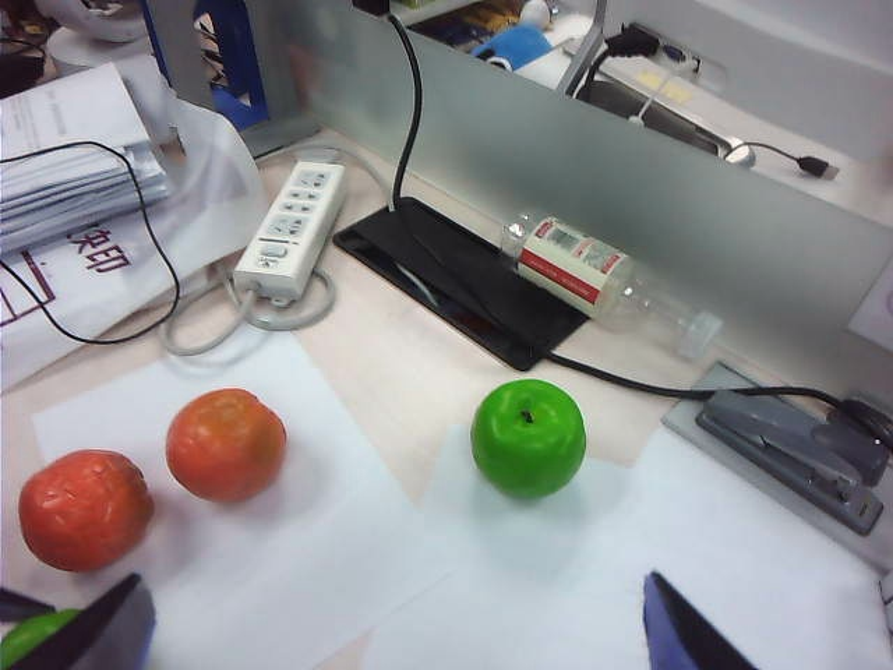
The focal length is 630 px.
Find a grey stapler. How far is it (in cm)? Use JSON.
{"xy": [832, 464], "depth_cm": 43.9}
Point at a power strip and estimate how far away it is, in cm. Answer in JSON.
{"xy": [274, 268], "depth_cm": 57.1}
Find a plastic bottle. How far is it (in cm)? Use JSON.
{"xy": [588, 272], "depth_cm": 55.3}
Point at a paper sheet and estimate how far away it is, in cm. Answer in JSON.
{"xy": [271, 579], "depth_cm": 42.3}
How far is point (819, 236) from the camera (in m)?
0.452
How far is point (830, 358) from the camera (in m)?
0.497
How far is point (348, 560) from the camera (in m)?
0.433
